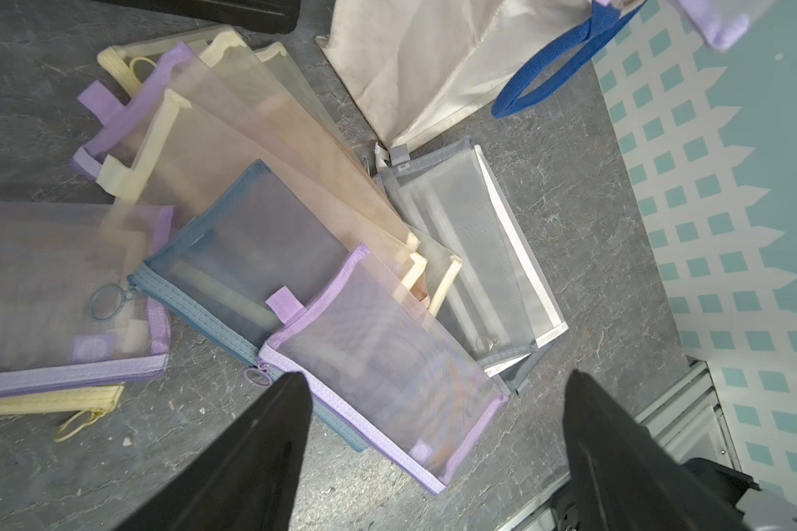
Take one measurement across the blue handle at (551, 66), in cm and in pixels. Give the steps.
True span ~ 13.3 cm
Edge pixels: (495, 117), (615, 9)
Span in pixels = sqrt((615 - 495)**2 + (117 - 9)**2) = 161 px
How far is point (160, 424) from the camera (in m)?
0.25
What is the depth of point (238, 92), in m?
0.26
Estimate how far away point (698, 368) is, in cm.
57.5
